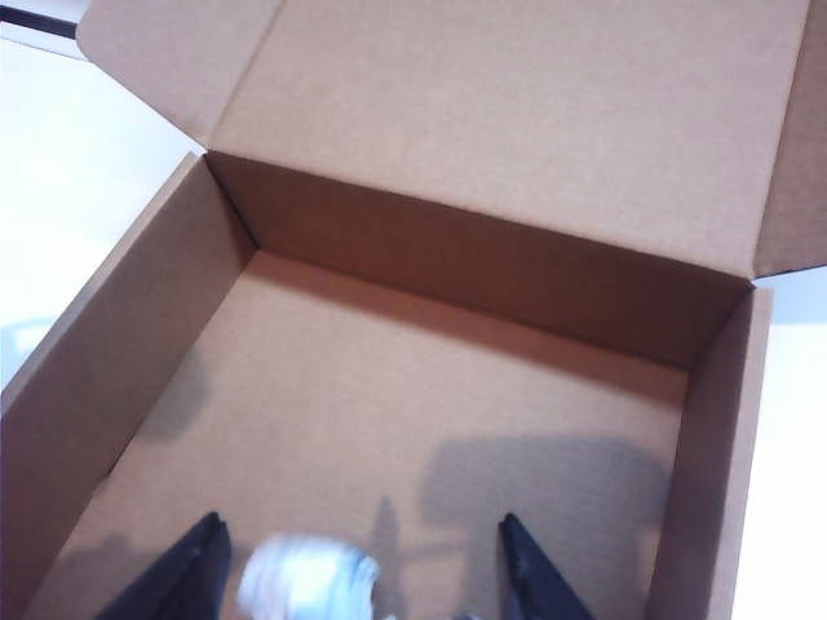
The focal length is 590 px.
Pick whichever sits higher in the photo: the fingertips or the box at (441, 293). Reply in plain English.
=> In the photo, the box at (441, 293) appears higher than the fingertips.
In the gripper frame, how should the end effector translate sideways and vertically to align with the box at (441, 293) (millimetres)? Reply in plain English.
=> The alignment correction needed for the box at (441, 293) in the end effector's frame is 14 mm to the right and 40 mm down.
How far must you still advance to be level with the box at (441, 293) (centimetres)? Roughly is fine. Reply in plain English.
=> The fingertips would draw even with the box at (441, 293) after a forward move of 15 cm.
